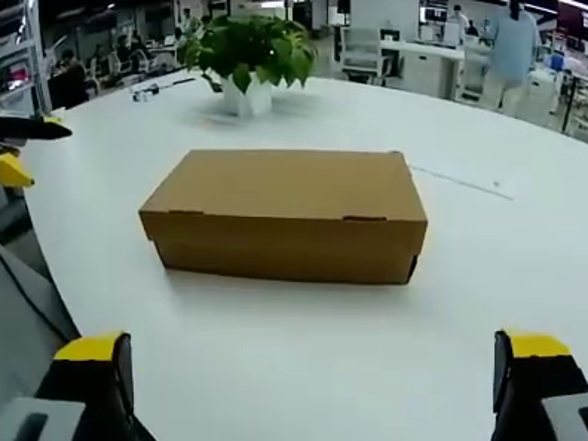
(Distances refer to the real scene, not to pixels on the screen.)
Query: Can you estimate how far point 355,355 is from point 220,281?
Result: 17.2 cm
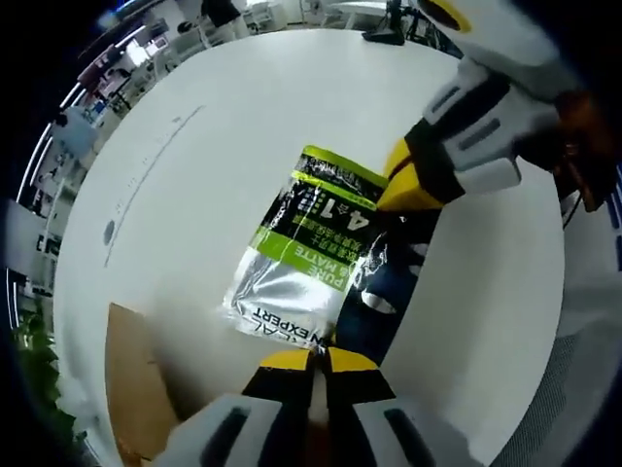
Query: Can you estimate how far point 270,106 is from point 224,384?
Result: 28.7 cm
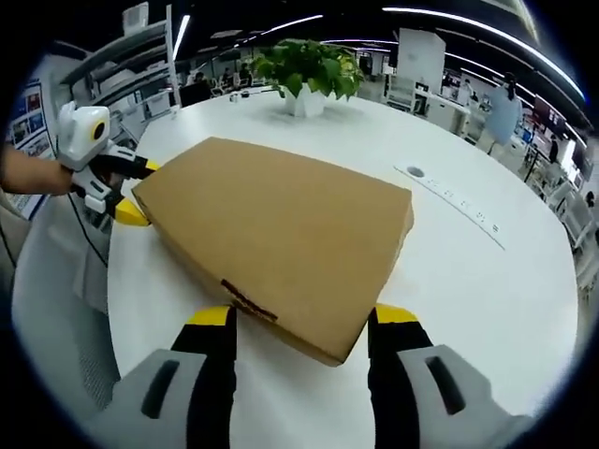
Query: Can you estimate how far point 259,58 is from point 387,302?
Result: 75.5 cm
